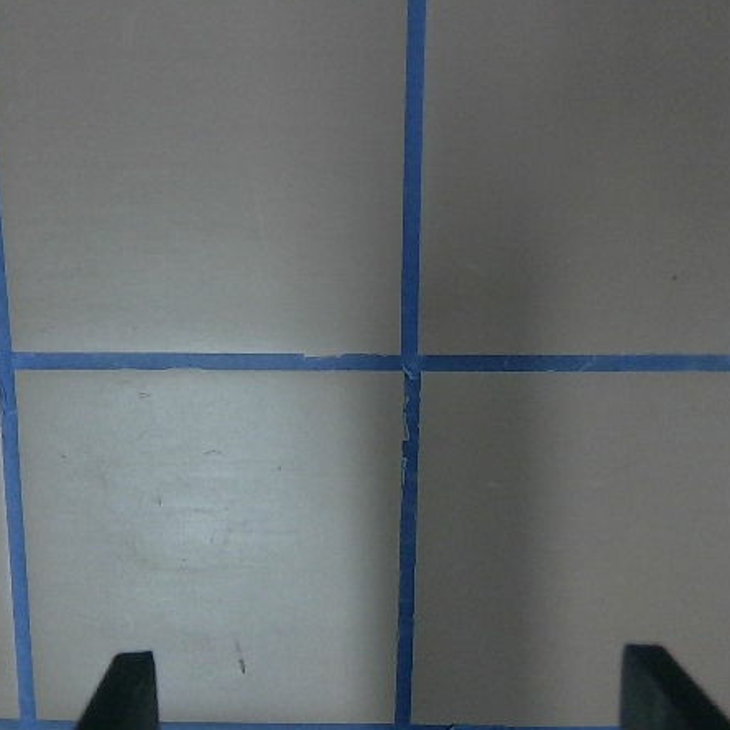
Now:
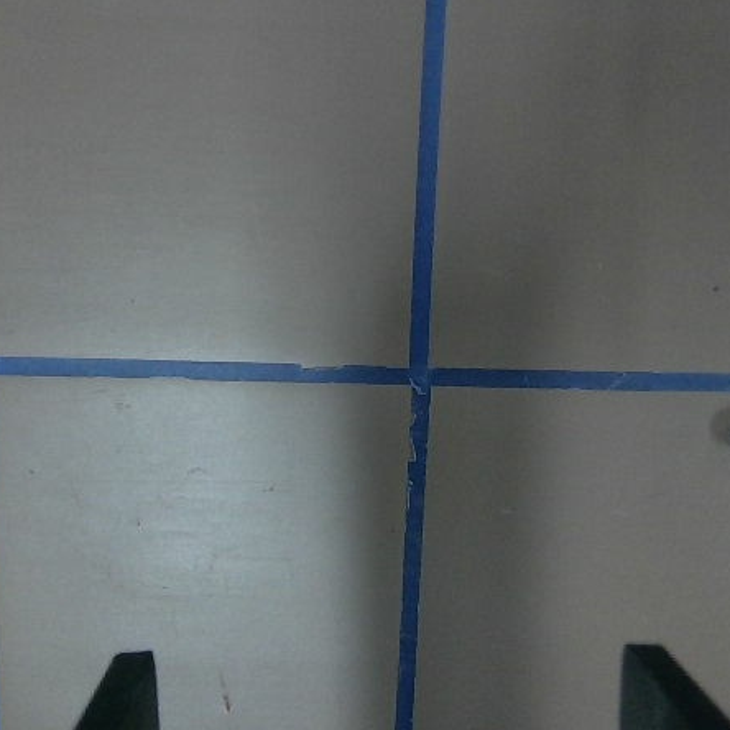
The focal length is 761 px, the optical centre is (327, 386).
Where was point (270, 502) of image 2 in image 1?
[278, 480]
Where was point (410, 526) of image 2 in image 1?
[405, 500]
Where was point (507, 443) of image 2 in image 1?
[491, 421]
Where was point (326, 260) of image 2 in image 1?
[324, 260]
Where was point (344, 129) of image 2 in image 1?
[338, 142]
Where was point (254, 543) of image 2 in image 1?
[264, 518]
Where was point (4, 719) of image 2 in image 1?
[38, 685]
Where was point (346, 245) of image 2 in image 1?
[342, 246]
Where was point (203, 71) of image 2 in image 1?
[212, 94]
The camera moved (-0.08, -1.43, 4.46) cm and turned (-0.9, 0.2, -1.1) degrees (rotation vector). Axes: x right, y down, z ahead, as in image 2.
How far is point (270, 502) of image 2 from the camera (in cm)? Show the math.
Match in image 1: (278, 480)
Lens distortion: small
Corrected for the turn = (278, 480) rotated by (0.9, -0.2, 1.1) degrees = (274, 467)
Parallax in y = 467 - 502 = -35 px
Pixels from centre = 467 - 386 = 81 px
Depth = (focal length · move down - pixels from centre · move ahead) / parallax = (761 · (-1.43) - 81 · 4.46) / (-35) = (-1088.23 - 361.26) / (-35) = -1449.49 / (-35) = 41.4 cm
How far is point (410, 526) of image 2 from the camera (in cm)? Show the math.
Match in image 1: (405, 500)
Lens distortion: small
Corrected for the turn = (405, 500) rotated by (0.9, -0.2, 1.1) degrees = (400, 489)
Parallax in y = 489 - 526 = -37 px
Pixels from centre = 489 - 386 = 103 px
Depth = (focal length · move down - pixels from centre · move ahead) / parallax = (761 · (-1.43) - 103 · 4.46) / (-37) = (-1088.23 - 459.38) / (-37) = -1547.61 / (-37) = 41.8 cm
